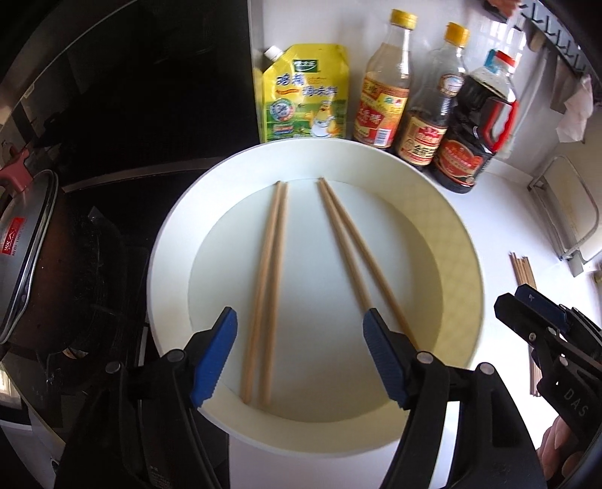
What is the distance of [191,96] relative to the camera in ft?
0.73

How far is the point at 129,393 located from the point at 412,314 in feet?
0.74

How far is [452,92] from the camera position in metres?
0.20

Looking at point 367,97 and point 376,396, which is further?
point 367,97

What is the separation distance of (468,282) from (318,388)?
16.7 centimetres

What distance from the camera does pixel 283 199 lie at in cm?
25.7

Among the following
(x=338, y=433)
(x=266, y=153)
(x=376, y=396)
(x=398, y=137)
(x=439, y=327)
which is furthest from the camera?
(x=398, y=137)

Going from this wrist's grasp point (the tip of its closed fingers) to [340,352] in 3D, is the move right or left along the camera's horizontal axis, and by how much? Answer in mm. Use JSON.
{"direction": "right", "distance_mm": 35}

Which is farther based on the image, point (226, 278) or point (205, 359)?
point (226, 278)

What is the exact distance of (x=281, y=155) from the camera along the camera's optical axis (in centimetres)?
24.1

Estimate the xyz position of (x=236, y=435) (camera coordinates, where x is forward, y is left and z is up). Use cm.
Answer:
(10.3, 3.8, -11.1)

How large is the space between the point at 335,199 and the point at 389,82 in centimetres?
17.5

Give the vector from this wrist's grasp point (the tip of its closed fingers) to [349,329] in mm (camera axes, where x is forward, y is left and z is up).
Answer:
(63, -44, -34)

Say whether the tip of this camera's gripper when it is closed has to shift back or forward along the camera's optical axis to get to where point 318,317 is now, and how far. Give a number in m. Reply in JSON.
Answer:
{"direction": "forward", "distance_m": 0.068}

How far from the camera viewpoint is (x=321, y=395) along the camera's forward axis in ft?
0.54

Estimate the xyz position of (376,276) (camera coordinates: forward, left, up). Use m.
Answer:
(0.217, -0.074, -0.024)

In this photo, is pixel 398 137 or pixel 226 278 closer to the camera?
pixel 226 278

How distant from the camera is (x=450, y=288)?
0.20m

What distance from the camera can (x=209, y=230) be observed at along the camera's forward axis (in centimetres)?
23.8

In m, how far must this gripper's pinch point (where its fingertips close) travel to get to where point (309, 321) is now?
0.07

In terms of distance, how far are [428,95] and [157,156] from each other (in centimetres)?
41.9

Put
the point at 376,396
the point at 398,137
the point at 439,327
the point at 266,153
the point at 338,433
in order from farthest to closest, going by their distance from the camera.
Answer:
the point at 398,137, the point at 266,153, the point at 439,327, the point at 376,396, the point at 338,433

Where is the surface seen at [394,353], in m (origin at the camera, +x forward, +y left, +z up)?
(0.078, -0.036, -0.039)

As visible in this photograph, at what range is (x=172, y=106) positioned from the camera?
23.1 cm

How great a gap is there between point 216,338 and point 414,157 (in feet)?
1.15

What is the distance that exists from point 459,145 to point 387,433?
0.36 metres

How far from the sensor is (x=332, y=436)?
0.409ft
